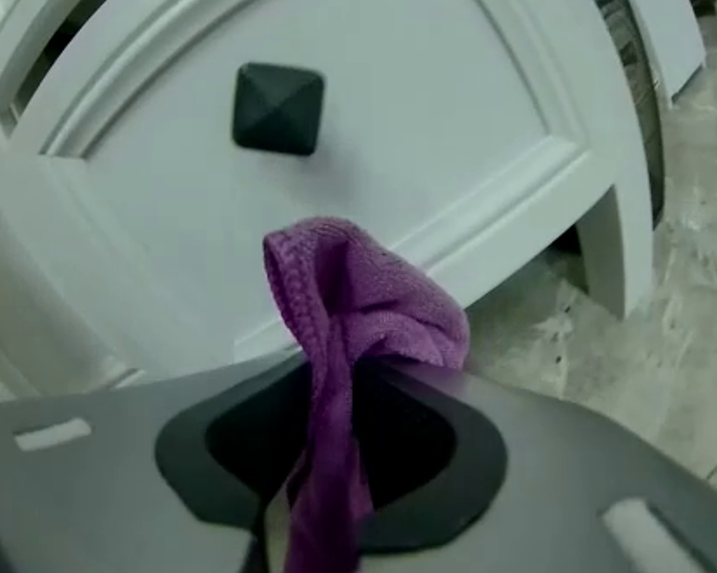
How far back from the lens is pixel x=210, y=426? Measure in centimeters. That's 5.9 cm.
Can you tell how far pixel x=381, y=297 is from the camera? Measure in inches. Looks like 4.0 in.
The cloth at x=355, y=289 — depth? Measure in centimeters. That's 9.9 cm.
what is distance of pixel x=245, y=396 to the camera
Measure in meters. It's roughly 0.071 m from the lens.
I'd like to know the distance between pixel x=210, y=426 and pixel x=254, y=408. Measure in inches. Around 0.7 in, point to point.
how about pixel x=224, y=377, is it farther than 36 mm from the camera yes
